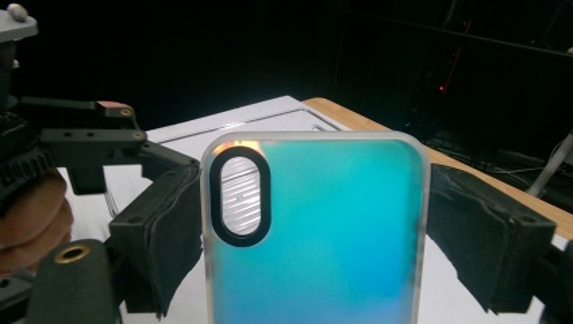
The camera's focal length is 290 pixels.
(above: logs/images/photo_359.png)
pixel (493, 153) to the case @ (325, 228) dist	196 centimetres
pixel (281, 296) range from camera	8 centimetres
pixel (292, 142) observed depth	8 centimetres
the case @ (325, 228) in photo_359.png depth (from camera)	8 centimetres
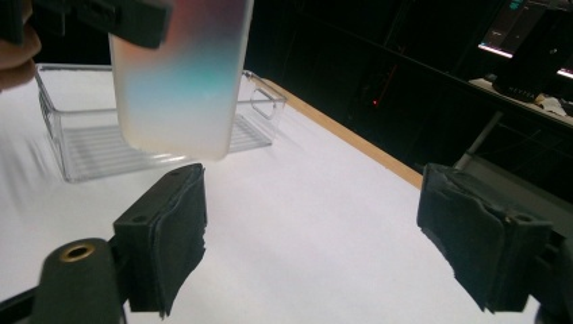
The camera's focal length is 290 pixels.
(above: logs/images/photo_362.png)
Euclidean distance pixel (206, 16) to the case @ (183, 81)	4 centimetres
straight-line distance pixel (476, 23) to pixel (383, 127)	83 centimetres
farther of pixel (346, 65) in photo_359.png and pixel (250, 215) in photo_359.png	pixel (346, 65) in photo_359.png
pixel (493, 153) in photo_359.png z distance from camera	165 centimetres
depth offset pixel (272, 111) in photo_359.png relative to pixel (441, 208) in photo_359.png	48 centimetres
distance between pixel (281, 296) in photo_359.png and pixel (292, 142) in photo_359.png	4 centimetres
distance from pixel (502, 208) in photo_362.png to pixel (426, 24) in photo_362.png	189 centimetres
